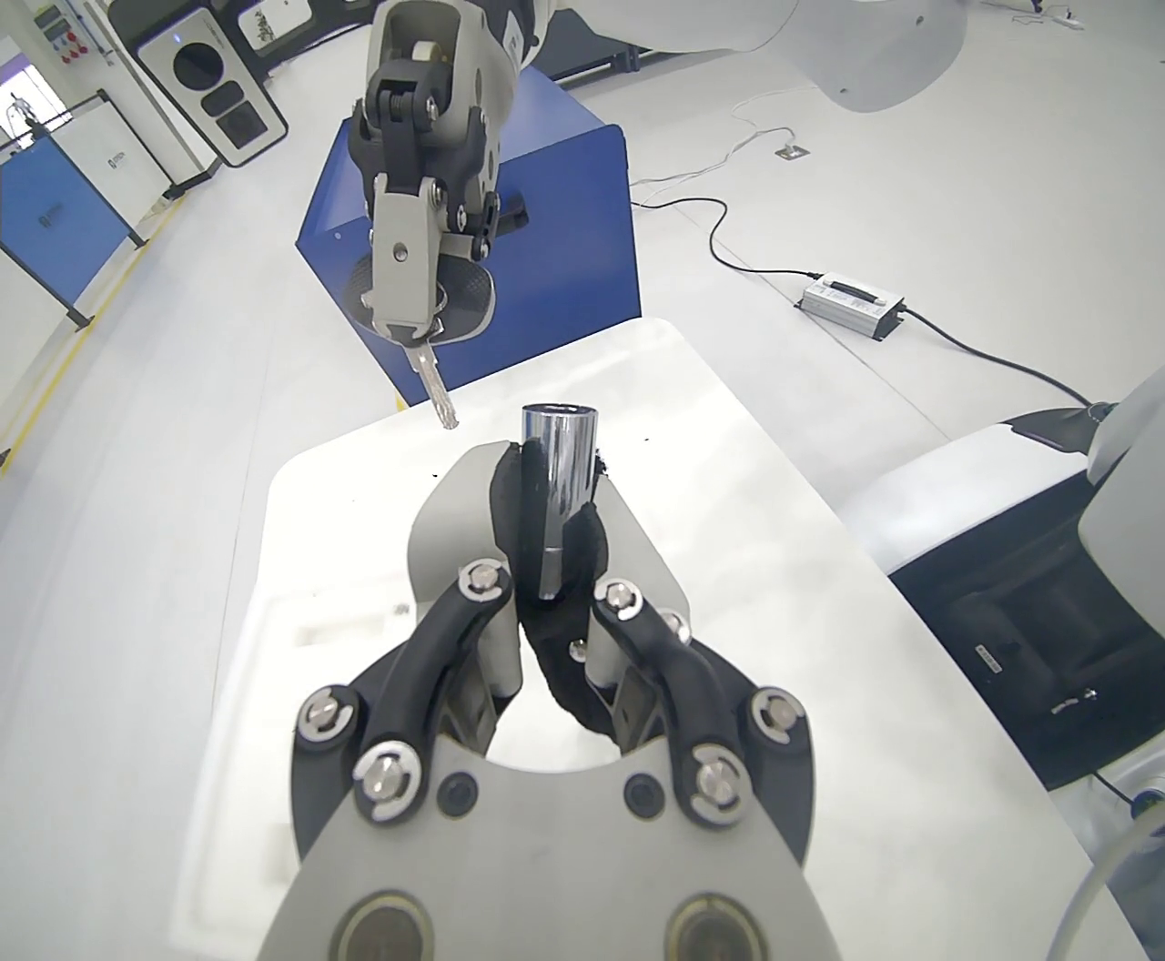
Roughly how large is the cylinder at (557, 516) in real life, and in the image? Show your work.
True size ≈ 5.0 cm
Edge pixels: (555, 596), (560, 404)
Apparent size = √((560 − 555)² + (596 − 404)²) = 192 px
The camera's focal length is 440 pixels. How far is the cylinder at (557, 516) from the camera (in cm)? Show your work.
Distance from the camera = focal length × true size ÷ apparent size = 440 × 5.0 ÷ 192 = 11.5 cm
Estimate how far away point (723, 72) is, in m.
2.86
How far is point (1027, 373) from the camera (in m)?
1.08
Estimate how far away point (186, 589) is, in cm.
134.8
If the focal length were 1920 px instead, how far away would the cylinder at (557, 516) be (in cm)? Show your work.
Distance from the camera = focal length × true size ÷ apparent size = 1920 × 5.0 ÷ 192 = 50.0 cm
